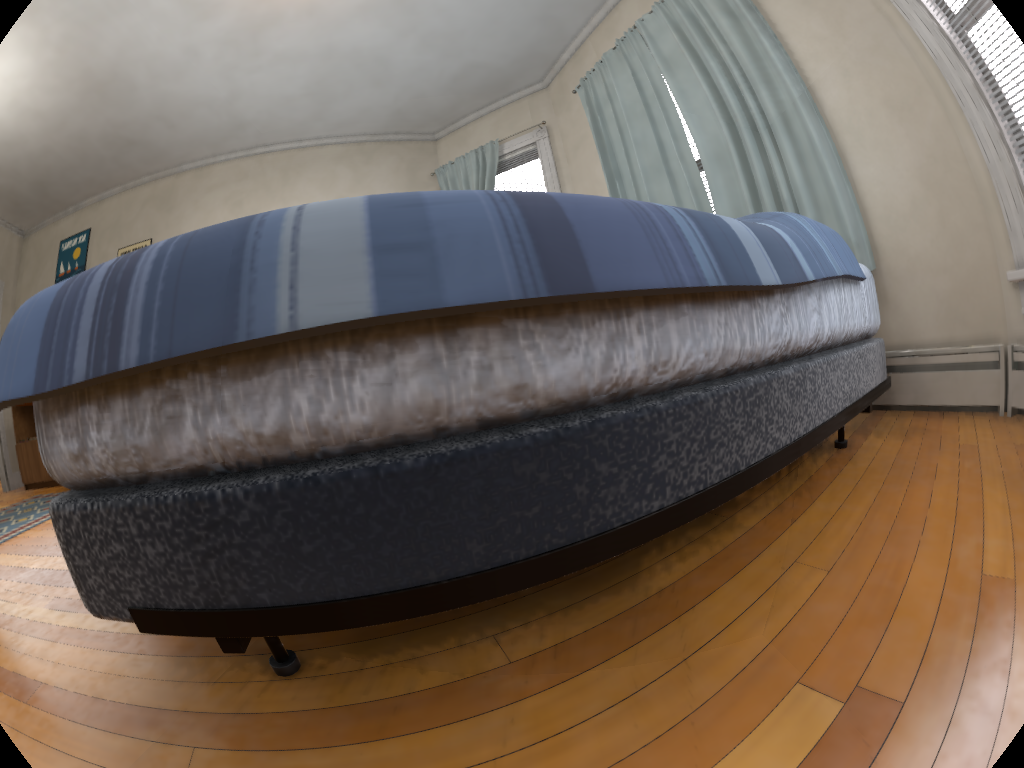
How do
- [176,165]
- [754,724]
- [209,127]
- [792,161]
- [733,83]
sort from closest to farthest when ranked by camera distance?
[754,724] < [792,161] < [733,83] < [209,127] < [176,165]

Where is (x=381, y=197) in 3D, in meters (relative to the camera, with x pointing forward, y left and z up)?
(0.298, 0.121, 0.172)

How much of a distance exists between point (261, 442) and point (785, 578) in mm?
662

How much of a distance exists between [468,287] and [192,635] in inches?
17.82

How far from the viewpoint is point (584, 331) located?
1.189 ft

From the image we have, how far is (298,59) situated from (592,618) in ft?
10.816

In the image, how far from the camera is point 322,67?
1.760 m

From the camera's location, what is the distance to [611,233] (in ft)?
1.096

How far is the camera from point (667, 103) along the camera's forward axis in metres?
1.454

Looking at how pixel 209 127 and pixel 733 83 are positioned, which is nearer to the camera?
pixel 733 83

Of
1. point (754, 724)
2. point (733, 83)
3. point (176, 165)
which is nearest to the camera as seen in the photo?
point (754, 724)

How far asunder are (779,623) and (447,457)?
0.446 m

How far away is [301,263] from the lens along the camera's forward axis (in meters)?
0.245

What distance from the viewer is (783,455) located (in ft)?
1.553

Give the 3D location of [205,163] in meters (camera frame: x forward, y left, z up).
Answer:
(2.192, 2.892, 2.080)

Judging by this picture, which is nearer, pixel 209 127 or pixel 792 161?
pixel 792 161

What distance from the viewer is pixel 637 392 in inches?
16.32

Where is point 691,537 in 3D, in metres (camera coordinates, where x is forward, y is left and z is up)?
(0.580, -0.327, -0.279)

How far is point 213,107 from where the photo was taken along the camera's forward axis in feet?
5.380

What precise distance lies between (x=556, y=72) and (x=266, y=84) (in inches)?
91.26

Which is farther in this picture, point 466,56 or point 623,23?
point 466,56

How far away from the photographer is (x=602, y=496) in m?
0.364

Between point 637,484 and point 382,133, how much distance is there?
12.394 ft
